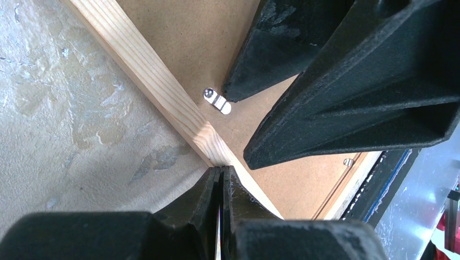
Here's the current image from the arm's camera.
how far ahead along the gripper direction is the wooden strip seen at (100, 13)
(in centimeters)
~1.6 centimeters
How much distance separates the camera from the small metal clip seen at (213, 97)? (in centimeters)
~14.3 centimeters
To center the gripper on the wooden strip seen at (100, 13), go left or right?
left
Determine the left-right offset of the small metal clip seen at (213, 97) from the fingertips. (in centimeters)
left by 0.5 centimeters
